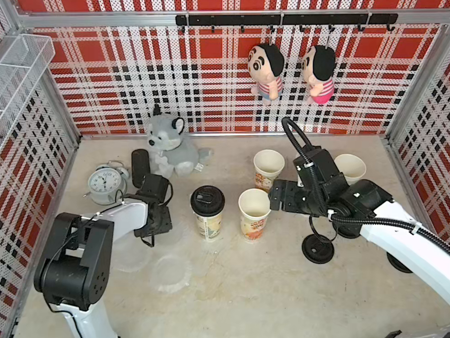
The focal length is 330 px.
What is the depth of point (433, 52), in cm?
99.4
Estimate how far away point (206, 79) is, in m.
1.112
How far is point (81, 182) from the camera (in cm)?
109.5
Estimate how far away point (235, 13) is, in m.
0.921
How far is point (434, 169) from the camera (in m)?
1.049
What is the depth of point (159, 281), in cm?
89.7
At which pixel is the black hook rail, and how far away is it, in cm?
(360, 19), 90.4 cm
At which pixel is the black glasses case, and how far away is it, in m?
(139, 157), 1.150 m
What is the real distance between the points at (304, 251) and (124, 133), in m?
0.786
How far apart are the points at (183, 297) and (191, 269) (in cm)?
7.8
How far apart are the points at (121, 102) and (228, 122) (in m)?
0.396
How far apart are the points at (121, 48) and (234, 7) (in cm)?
35.7
